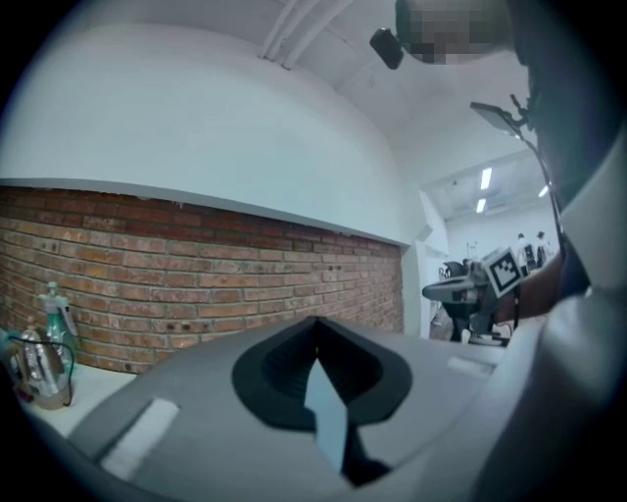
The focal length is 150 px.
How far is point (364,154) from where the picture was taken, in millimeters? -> 1135 millimeters, roughly.
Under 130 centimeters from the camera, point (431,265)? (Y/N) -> N.
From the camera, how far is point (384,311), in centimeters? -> It's 116.1 centimeters away.
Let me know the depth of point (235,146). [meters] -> Looks like 0.470 meters.
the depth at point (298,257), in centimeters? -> 73.1 centimeters from the camera.
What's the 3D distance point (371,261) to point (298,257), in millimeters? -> I get 680 millimeters.
